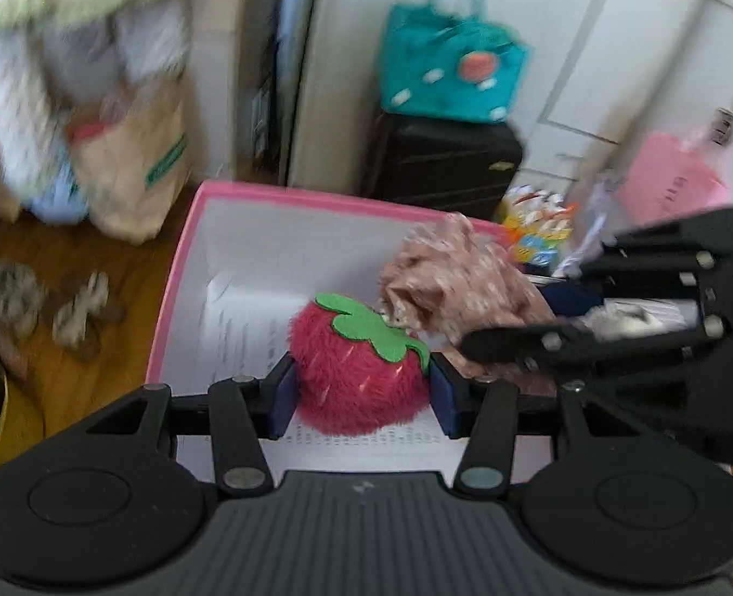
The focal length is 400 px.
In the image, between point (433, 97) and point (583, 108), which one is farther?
point (583, 108)

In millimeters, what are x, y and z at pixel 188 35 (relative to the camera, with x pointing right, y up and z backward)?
(-465, 673, -813)

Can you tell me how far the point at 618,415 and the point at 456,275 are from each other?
0.312 feet

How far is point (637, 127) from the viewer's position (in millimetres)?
1003

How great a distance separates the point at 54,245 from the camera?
0.990 meters

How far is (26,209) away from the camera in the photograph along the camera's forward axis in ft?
3.319

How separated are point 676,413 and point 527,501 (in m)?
0.073

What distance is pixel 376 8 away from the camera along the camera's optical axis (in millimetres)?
738

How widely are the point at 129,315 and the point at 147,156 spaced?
43.0cm

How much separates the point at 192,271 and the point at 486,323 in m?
0.162

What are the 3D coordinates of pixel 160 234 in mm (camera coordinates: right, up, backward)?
(-637, 188, -1125)

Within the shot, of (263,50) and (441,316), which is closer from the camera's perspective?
(441,316)

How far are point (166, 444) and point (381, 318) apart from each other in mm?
103

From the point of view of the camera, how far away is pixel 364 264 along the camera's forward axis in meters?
0.291

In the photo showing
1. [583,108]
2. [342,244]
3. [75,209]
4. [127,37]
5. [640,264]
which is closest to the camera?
[640,264]

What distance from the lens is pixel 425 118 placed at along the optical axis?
80.8 centimetres

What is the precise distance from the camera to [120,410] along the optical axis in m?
0.081

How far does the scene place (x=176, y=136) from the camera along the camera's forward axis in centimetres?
88.7

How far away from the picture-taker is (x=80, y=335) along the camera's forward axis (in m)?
0.836

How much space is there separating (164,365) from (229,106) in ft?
3.550

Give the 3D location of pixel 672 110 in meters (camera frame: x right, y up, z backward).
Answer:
(0.920, 0.535, -0.852)

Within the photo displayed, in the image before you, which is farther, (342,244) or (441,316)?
(342,244)

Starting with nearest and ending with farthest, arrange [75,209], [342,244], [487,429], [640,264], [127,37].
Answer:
[487,429] < [640,264] < [342,244] < [127,37] < [75,209]
